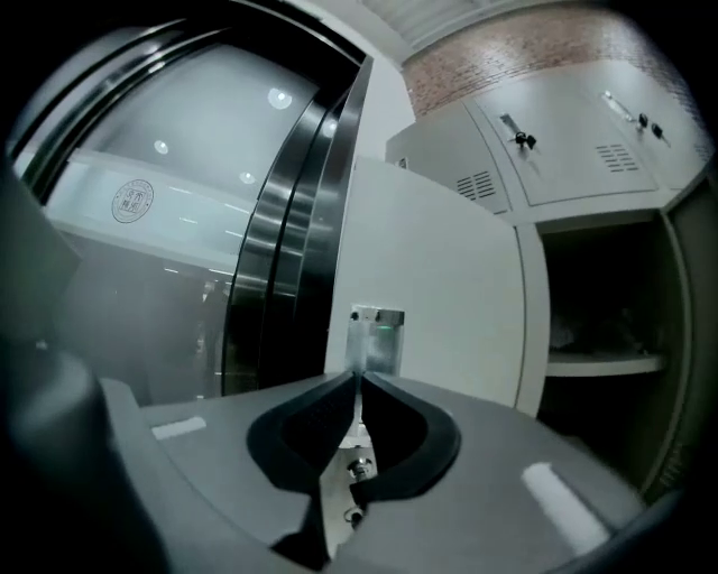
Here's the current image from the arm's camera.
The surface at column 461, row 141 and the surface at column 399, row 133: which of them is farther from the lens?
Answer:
surface at column 399, row 133
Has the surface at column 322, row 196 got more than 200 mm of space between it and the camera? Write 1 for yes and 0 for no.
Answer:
1
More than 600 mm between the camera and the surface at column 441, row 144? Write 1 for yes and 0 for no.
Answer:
0
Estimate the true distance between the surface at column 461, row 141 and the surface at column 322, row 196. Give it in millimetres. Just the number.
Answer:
358
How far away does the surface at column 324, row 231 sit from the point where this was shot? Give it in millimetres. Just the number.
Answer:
350
